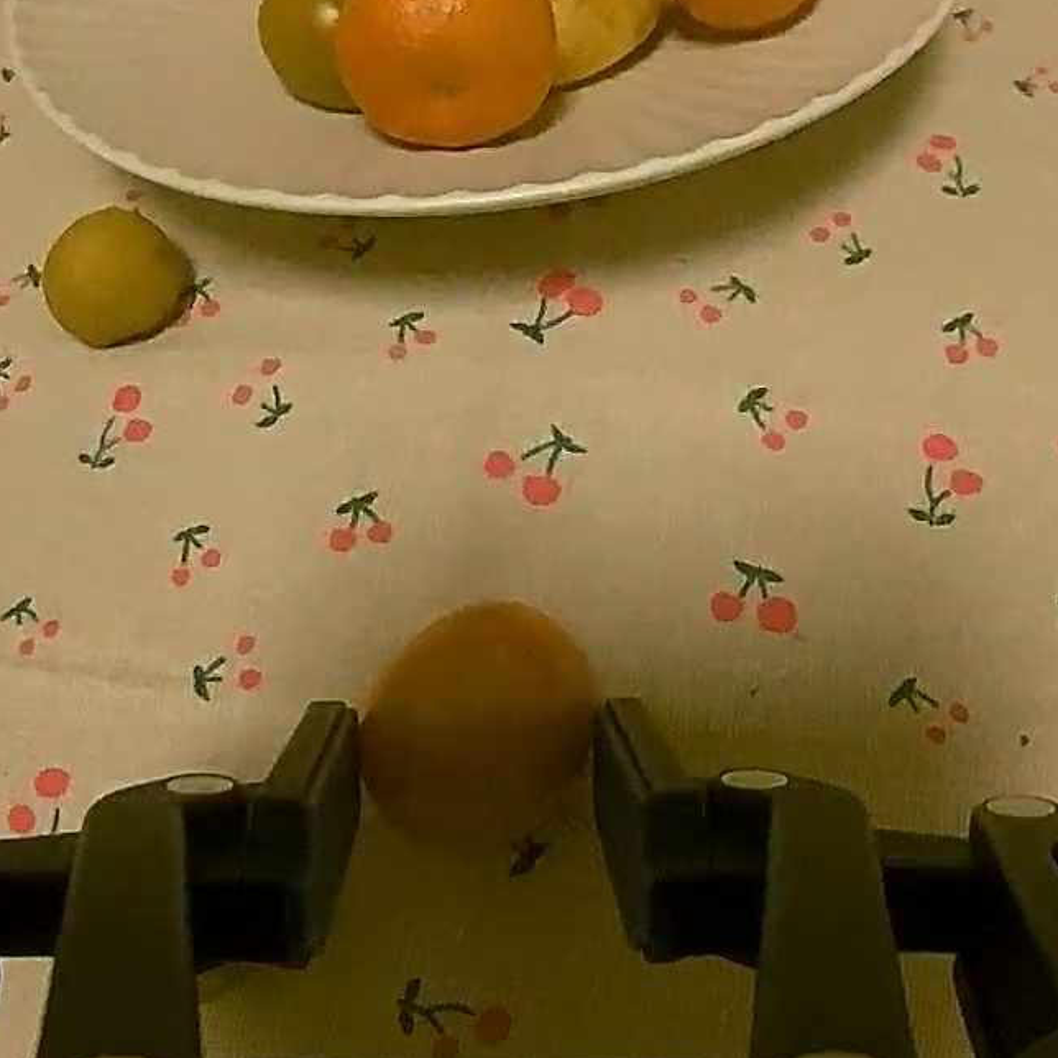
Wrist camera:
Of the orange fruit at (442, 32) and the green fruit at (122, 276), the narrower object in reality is the green fruit.
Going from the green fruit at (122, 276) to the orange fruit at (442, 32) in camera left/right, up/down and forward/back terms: 64 mm to the right, 36 mm up and 34 mm back.
